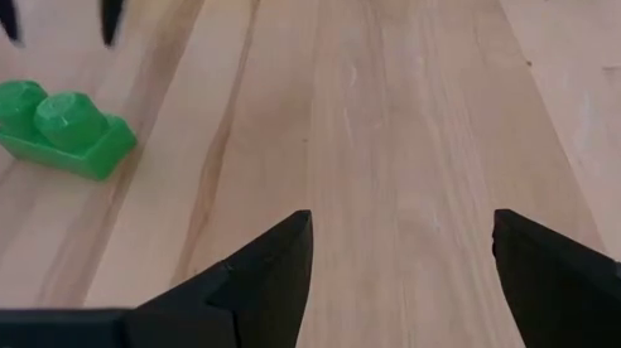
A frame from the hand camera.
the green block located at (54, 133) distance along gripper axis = 0.09 m
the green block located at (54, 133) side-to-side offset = 0.16 m left
